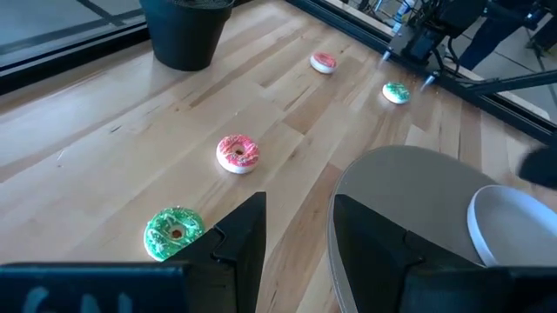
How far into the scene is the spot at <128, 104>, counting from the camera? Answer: 0.328 m
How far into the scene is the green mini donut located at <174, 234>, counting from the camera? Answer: 0.234 m
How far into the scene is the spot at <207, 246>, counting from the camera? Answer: 0.065 m
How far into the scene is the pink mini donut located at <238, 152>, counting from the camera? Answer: 0.308 m
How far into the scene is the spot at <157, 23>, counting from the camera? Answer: 0.341 m
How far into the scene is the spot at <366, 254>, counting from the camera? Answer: 0.078 m
